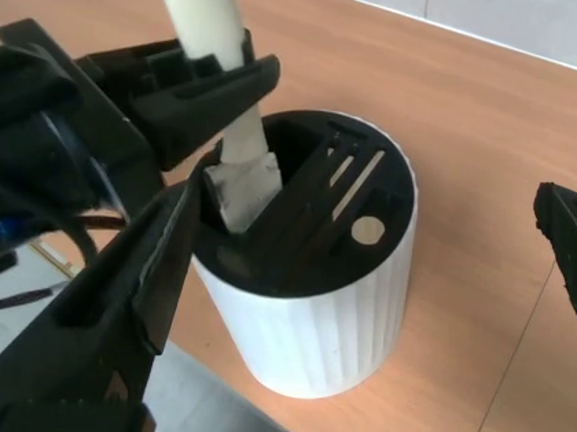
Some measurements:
| estimated 3D distance, the point at (517, 76) to the point at (375, 52) | 20.5 centimeters |
| measured depth of the point at (375, 52) | 65.3 centimeters |
| distance from camera to the point at (517, 76) | 58.3 centimeters |
| farthest of the point at (133, 0) and the point at (154, 117) | The point at (133, 0) |
| the point at (72, 181) / the point at (154, 117) distance | 4.4 centimeters |
